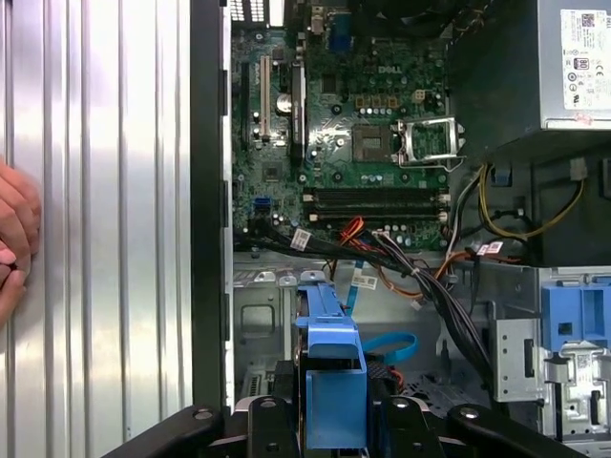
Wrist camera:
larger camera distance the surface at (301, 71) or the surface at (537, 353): The surface at (301, 71).
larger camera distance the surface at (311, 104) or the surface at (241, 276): The surface at (311, 104).
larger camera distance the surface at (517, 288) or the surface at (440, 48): The surface at (440, 48).
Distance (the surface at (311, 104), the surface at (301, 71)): 2.9 inches.
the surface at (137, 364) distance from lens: 16.2 inches.
